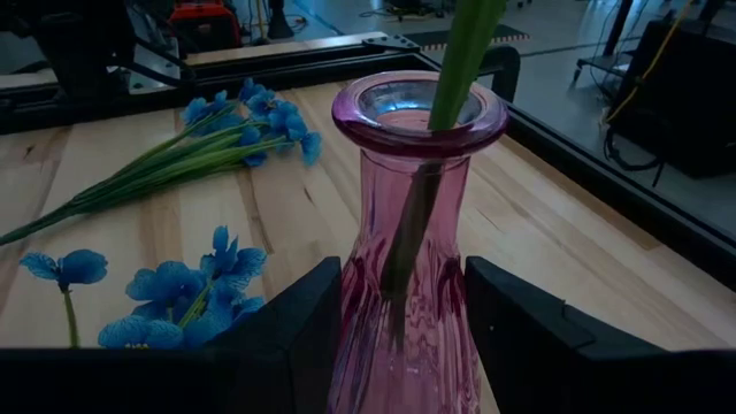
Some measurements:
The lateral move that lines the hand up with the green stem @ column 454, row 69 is 0.005 meters right.
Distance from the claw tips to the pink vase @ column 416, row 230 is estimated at 0.028 meters.
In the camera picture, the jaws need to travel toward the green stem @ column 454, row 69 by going up.
